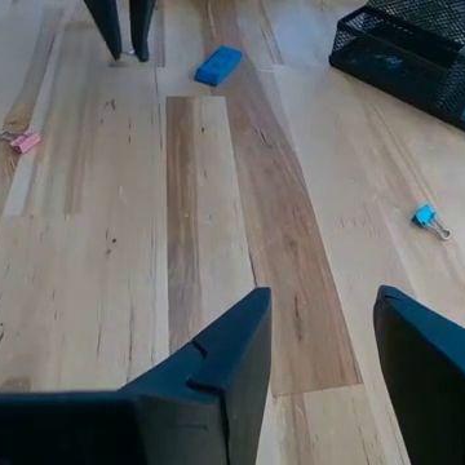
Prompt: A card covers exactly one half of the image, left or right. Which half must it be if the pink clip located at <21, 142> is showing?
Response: Right

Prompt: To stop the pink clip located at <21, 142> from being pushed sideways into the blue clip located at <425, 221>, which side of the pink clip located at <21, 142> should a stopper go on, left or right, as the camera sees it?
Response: Right

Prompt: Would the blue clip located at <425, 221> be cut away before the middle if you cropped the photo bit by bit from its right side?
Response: Yes

